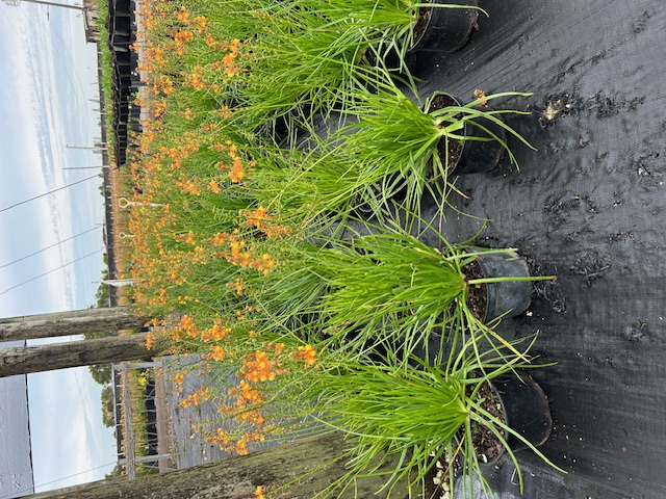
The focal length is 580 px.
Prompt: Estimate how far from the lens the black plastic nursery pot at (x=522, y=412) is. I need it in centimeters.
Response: 105.9 centimeters

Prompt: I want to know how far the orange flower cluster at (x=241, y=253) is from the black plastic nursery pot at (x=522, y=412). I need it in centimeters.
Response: 69.9 centimeters

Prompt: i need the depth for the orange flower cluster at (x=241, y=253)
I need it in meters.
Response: 1.355 meters

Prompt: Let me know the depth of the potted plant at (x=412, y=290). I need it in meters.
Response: 1.100 meters

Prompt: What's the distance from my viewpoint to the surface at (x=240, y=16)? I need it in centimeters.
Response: 154.4 centimeters

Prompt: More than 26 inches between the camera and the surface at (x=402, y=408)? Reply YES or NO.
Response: YES

